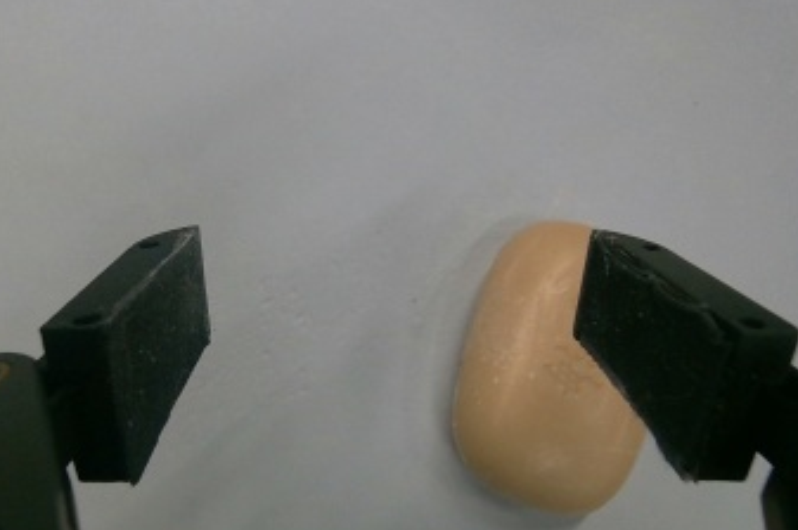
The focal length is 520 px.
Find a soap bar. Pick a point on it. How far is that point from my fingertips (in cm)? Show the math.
Where the fingertips would meet: pixel (382, 250), depth ≈ 10.8 cm
Soap bar: pixel (550, 431), depth ≈ 14.6 cm
Ahead = object depth - fingertip depth = 14.6 - 10.8 = 3.8 cm
Right of the fingertips ≈ 4.9 cm
Down from the fingertips ≈ 5.0 cm
Distance = sqrt(ahead^2 + right^2 + down^2) = sqrt(3.8^2 + 4.9^2 + 5.0^2) = 8.0 cm
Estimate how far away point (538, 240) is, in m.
0.170
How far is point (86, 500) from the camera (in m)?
0.148
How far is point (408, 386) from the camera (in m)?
0.168
